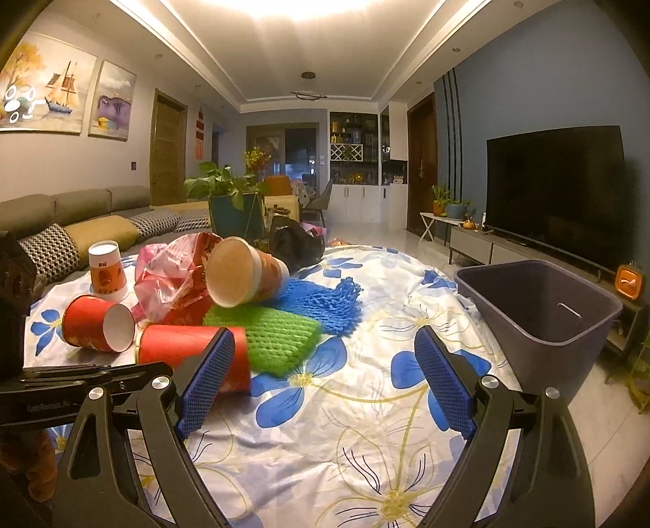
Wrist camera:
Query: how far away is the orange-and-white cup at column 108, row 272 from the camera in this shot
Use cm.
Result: around 26.8 cm
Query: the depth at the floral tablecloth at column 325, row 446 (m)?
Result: around 0.138 m
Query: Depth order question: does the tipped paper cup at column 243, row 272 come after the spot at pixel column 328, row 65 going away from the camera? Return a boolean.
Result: false
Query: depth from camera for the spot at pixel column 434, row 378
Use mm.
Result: around 87 mm
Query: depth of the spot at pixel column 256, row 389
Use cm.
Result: around 18.2 cm
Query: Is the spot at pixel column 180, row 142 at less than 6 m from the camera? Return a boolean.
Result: true
